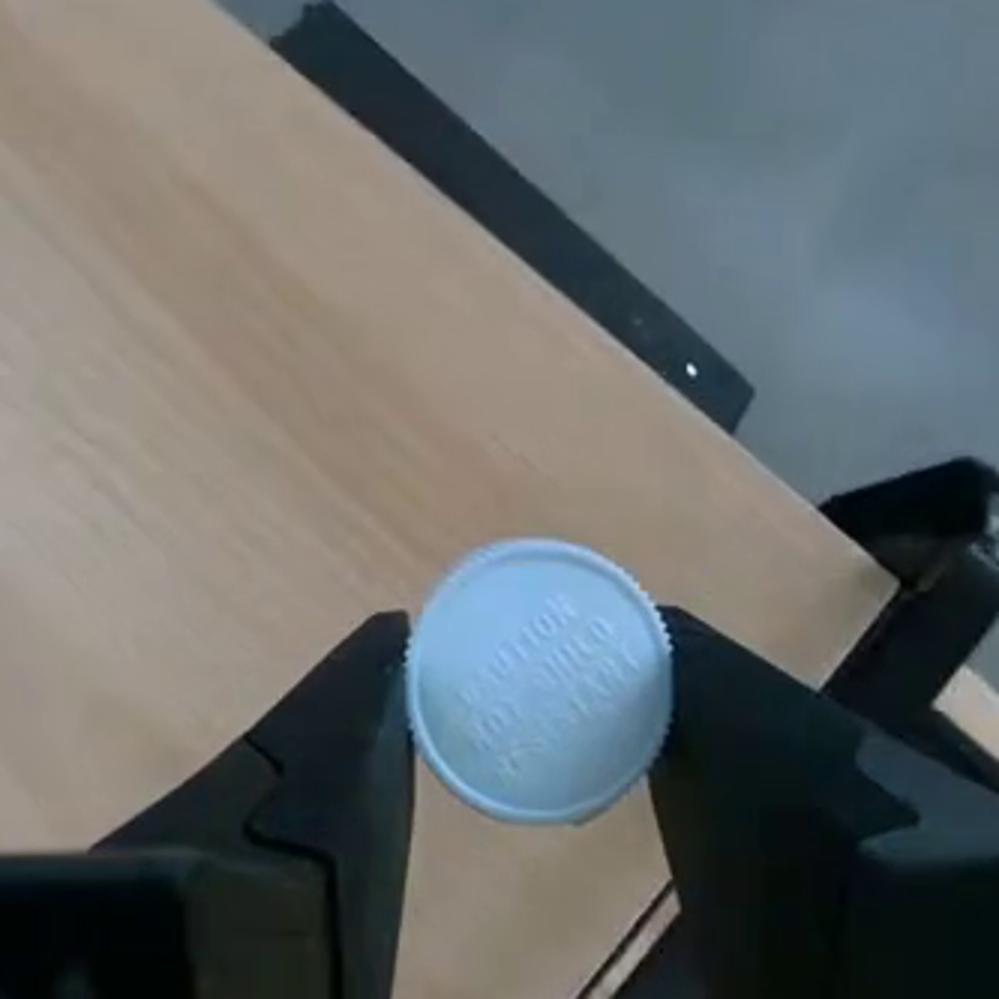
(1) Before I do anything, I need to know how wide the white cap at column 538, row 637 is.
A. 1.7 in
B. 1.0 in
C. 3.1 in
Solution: B
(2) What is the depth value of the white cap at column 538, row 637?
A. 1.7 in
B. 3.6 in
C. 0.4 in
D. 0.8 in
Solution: B
